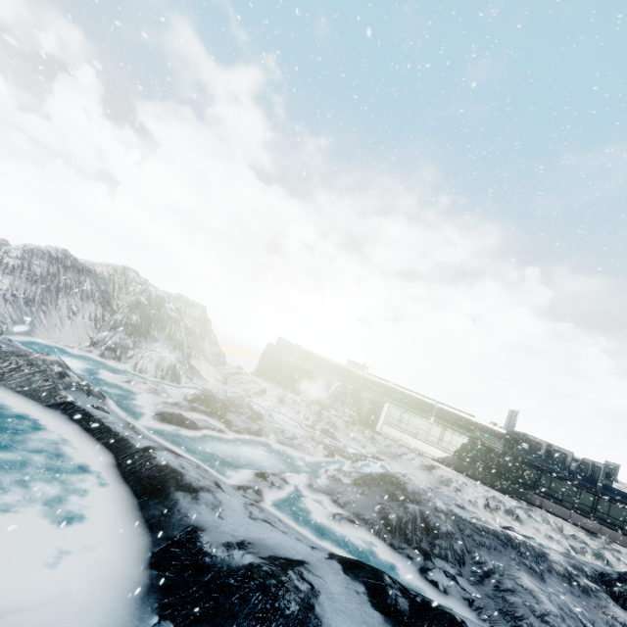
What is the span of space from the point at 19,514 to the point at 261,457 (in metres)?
9.53

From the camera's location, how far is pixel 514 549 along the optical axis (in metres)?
11.7

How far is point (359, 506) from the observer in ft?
40.5

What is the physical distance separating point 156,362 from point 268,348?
617 inches

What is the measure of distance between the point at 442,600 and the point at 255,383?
2113cm

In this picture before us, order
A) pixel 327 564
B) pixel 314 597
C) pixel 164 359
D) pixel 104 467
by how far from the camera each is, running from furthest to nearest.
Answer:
pixel 164 359, pixel 104 467, pixel 327 564, pixel 314 597

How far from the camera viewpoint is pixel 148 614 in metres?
4.98

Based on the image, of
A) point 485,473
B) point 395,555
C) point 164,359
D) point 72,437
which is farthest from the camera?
point 485,473

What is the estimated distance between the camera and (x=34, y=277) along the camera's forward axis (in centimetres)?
1909

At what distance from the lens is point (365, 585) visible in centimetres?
718

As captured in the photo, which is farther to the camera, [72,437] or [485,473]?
[485,473]

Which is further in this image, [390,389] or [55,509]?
[390,389]

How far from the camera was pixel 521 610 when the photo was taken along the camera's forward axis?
348 inches

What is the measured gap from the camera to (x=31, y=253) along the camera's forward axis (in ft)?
63.8

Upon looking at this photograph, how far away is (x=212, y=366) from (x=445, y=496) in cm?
2009

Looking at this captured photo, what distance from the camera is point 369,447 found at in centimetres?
2442

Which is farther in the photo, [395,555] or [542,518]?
[542,518]

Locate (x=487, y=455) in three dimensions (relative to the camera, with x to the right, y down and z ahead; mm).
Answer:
(14119, 11494, 25453)

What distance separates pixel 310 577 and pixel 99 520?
4.68 metres

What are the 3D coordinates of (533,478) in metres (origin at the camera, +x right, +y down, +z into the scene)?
(16.94, 12.71, 24.14)

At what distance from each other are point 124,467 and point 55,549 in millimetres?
2874

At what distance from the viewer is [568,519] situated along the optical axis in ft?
75.0

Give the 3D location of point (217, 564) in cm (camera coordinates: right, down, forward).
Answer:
(-187, 491, 613)
